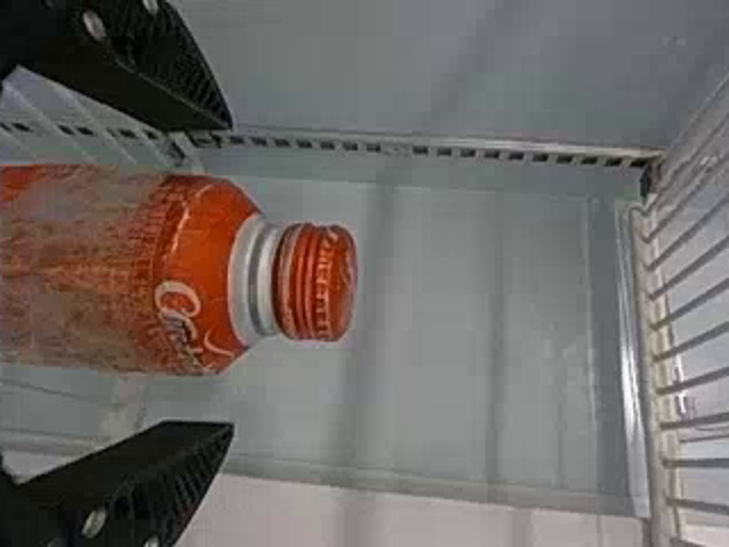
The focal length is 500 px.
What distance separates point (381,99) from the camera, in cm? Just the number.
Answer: 26.0
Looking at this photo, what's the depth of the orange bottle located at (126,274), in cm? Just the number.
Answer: 14.0
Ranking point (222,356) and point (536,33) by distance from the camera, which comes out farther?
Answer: point (536,33)
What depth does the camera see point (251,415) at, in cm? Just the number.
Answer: 29.1
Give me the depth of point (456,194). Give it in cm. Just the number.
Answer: 32.0
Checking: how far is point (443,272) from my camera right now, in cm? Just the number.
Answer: 30.5
